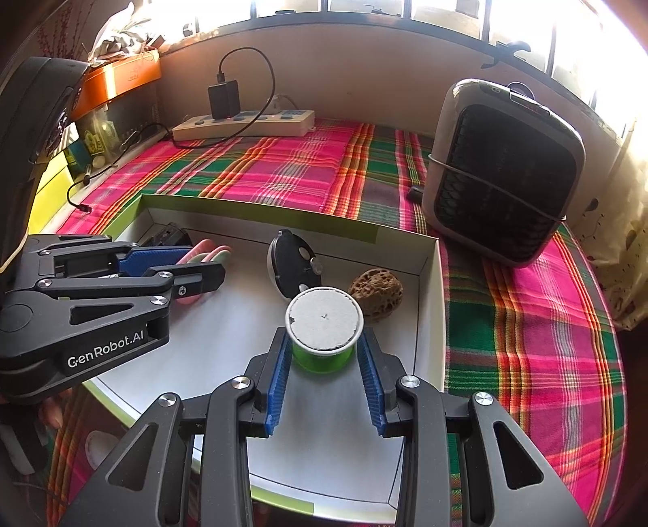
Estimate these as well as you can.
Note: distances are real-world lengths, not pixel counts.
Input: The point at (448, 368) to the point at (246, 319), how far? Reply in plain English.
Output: Approximately 4.8 inches.
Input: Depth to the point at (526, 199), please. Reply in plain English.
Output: Approximately 4.8 inches.
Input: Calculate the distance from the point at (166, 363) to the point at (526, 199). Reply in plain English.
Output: I'd say 10.0 inches.
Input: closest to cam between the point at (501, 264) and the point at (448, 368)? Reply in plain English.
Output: The closer one is the point at (448, 368).
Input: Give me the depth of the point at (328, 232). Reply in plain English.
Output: About 6.2 inches from the camera.
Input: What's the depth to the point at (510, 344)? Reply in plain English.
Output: Depth: 5.1 inches.
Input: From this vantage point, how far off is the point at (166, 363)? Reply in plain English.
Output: I'd estimate 4.7 inches.
